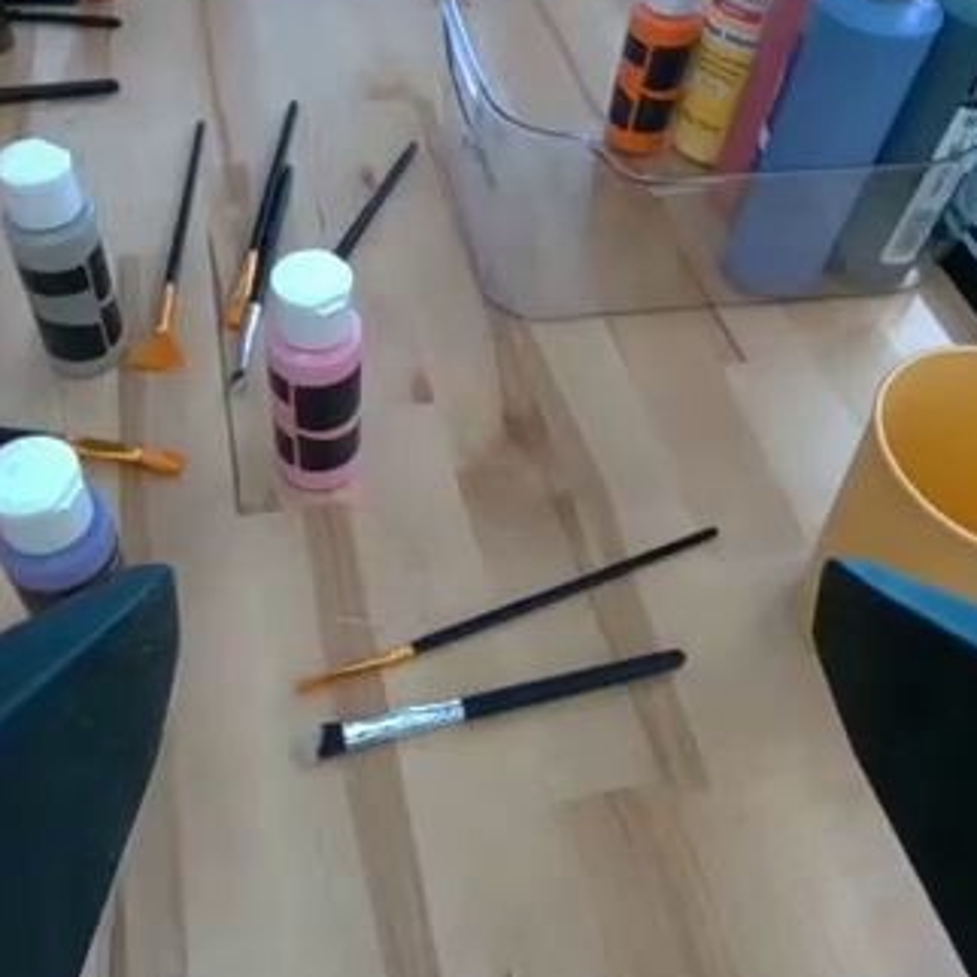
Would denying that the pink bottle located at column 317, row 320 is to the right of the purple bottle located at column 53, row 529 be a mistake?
Yes
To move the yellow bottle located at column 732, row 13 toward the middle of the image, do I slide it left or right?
Left
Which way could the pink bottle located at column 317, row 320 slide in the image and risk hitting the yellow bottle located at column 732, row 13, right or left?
Right
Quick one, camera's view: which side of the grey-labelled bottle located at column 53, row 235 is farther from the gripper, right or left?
Left
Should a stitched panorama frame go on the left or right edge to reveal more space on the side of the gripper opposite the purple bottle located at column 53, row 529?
Right
